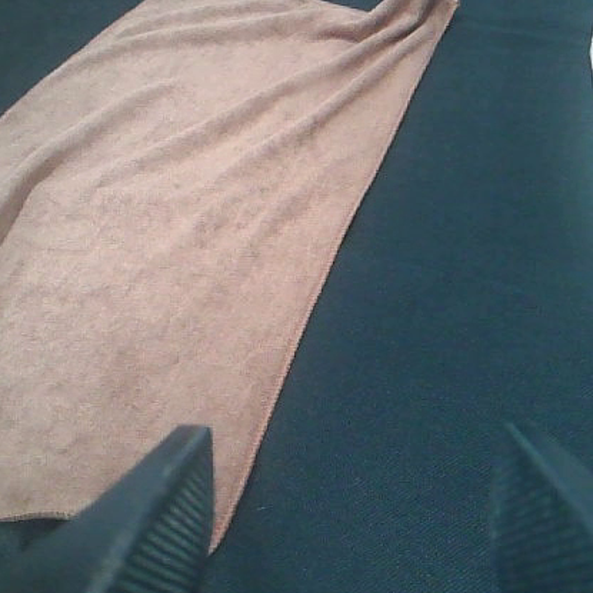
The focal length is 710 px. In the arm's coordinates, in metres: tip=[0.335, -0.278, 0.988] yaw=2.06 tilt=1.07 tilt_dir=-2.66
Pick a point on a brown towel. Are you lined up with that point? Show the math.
Brown towel: at (113, 267)
Going straight down, the gripper lands: below the image
Error right in the image: about -0.149 m
Error up in the image: about 0.275 m
Image right, in the arm's axes = (cos(yaw), sin(yaw)) = (cos(2.06), sin(2.06)) = (-0.470, 0.883)
Image up, in the arm's axes = (-sin(yaw), cos(yaw)) = (-0.883, -0.470)
Move = error right * image right + error up * image up = -0.149 * (-0.470, 0.883) + 0.275 * (-0.883, -0.470) = (-0.173, -0.261) m
New position = tip + move = (0.335, -0.278) + (-0.173, -0.261) = (0.162, -0.539) m
Length of the move = sqrt((-0.173)^2 + (-0.261)^2) = 0.313 m
Lined up (within 0.02 m)? 0.313 >= 0.02, so no
